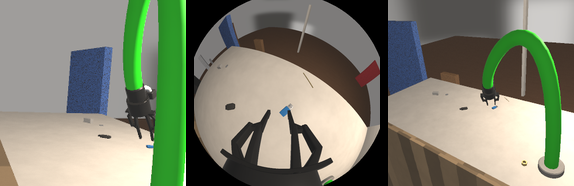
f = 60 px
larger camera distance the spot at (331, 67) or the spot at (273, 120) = spot at (331, 67)
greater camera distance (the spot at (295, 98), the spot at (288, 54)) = spot at (288, 54)
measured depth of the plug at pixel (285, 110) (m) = 0.14
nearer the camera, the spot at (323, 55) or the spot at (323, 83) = spot at (323, 83)
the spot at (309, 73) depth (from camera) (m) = 0.20
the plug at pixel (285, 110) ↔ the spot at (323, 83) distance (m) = 0.17
